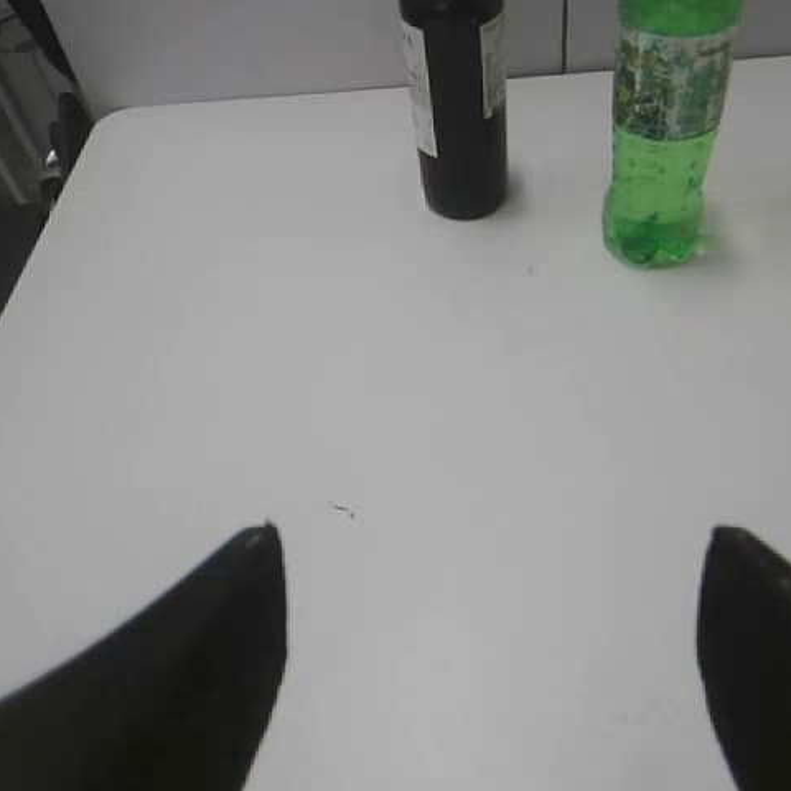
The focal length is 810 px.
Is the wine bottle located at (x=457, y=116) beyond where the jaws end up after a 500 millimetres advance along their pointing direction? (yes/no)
no
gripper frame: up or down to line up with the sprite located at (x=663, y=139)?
up
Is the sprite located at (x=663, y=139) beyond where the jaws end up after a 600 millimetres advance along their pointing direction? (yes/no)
no
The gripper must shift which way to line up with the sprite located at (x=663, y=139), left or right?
right
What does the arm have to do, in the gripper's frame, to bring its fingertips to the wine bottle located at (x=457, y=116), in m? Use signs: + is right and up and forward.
-0.015, 0.047, 0.388
